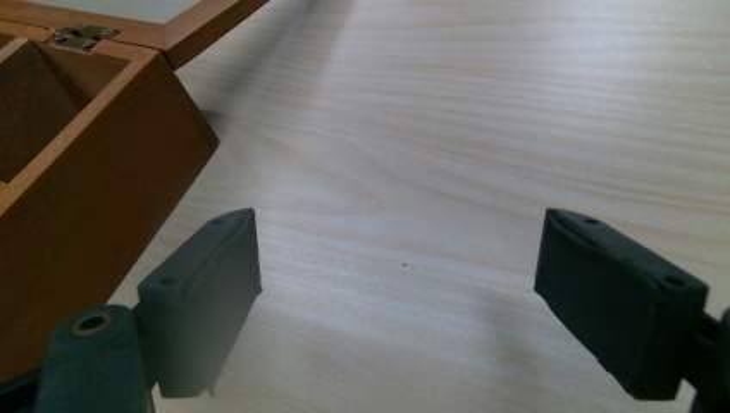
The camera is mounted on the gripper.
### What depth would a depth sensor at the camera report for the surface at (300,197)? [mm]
158 millimeters

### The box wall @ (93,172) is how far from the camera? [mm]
127 millimeters

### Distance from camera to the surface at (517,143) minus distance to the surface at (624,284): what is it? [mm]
93 millimeters

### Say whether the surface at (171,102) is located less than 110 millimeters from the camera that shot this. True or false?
False

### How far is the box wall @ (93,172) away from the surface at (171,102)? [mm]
40 millimeters

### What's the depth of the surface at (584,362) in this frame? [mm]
114 millimeters

